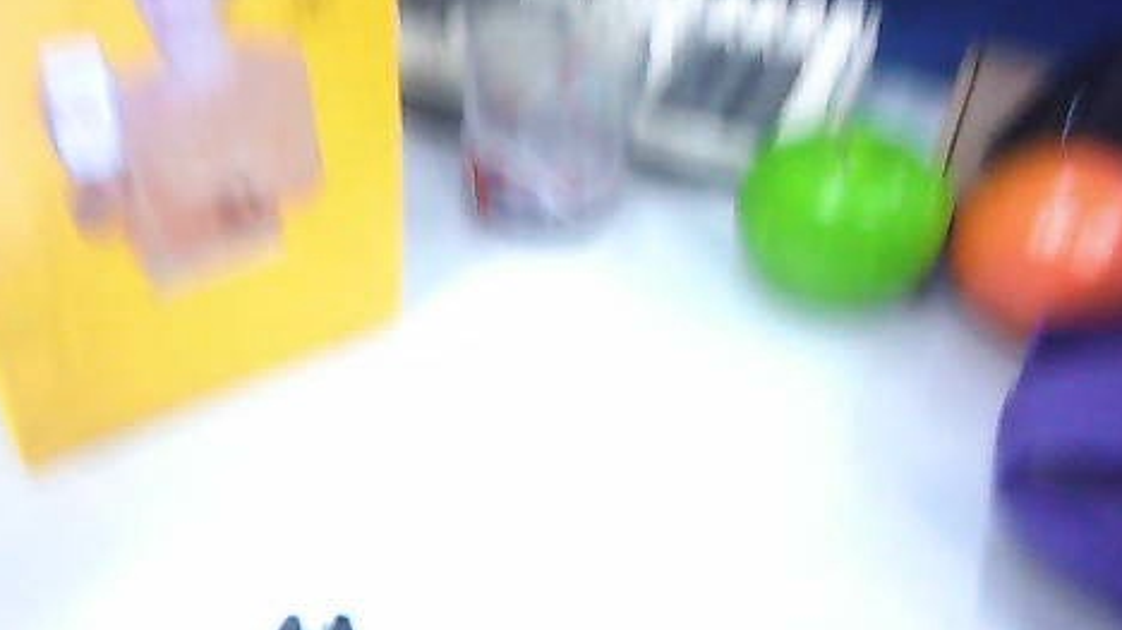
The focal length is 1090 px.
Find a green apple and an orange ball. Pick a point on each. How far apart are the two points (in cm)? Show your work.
Green apple: pixel (840, 211), depth ≈ 41.7 cm
Orange ball: pixel (1065, 238), depth ≈ 39.9 cm
Difference across the image ≈ 7.5 cm
Depth difference = 41.7 − 39.9 = 1.8 cm
Distance = √(difference across the image² + depth difference²) = √(7.5² + 1.8²) = 7.7 cm
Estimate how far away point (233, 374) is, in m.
0.397
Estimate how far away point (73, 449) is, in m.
0.370
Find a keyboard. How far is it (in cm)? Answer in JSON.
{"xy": [713, 49], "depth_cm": 55.6}
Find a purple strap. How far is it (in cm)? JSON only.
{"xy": [1101, 468], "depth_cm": 32.0}
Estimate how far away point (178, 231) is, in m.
0.349
